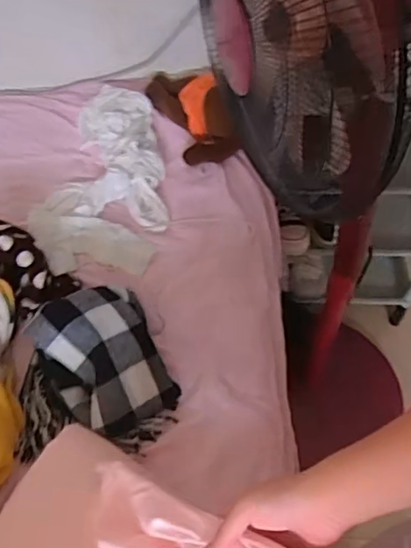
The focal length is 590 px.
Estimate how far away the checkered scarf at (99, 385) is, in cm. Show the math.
Edge pixels: (128, 290), (128, 453)
Actual size ≈ 24.9 cm
Size in the image = 453 - 290 = 163 px
Depth = focal length × actual size / size in the image = 590 × 24.9 / 163 = 90.1 cm
